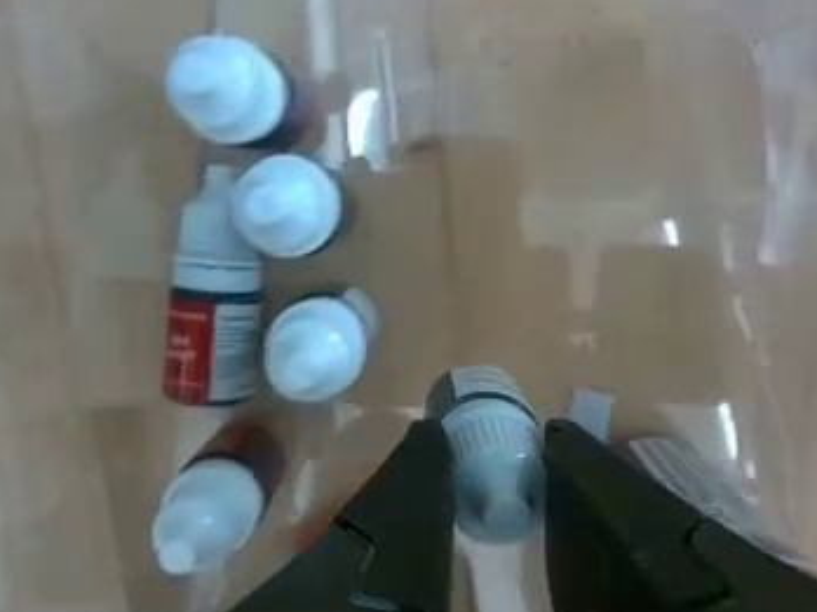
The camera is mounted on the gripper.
[INFO] the bottle near (x=219, y=275) len: 46 mm
[INFO] the cap near (x=287, y=198) real width: 18 mm
[INFO] width across the bottle near (x=219, y=275): 17 mm
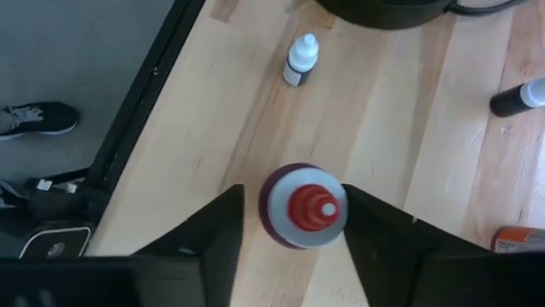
[INFO] the tiny bottle near (x=301, y=60) real width: 17 mm
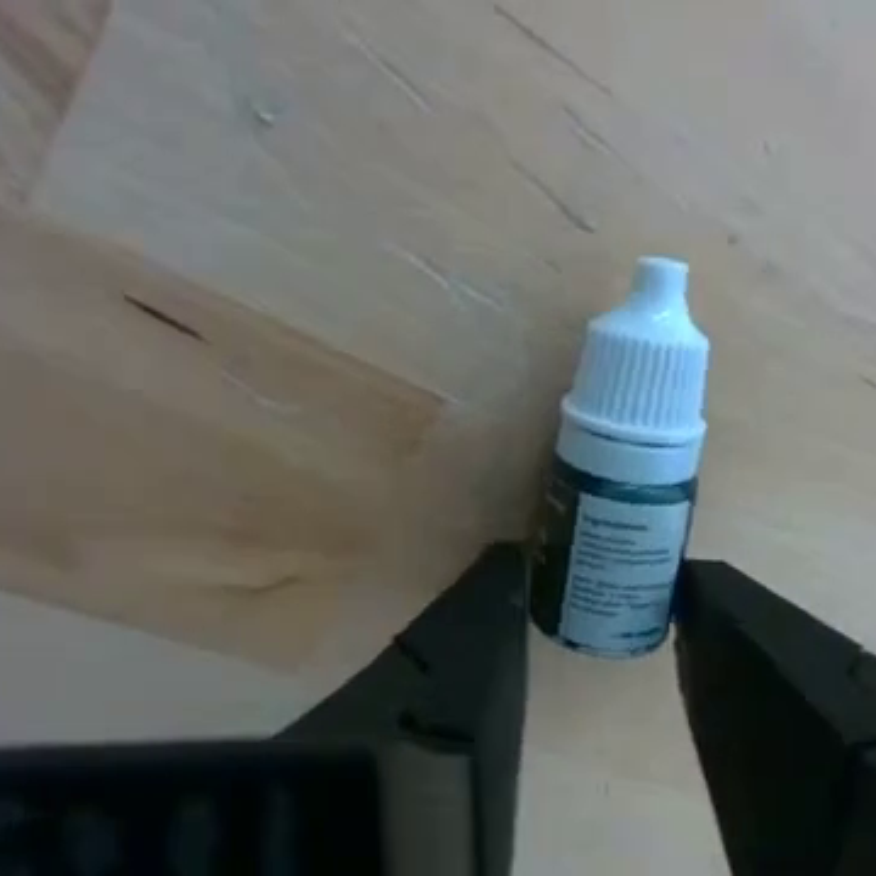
[INFO] the white cap near (x=638, y=392) real width: 14 mm
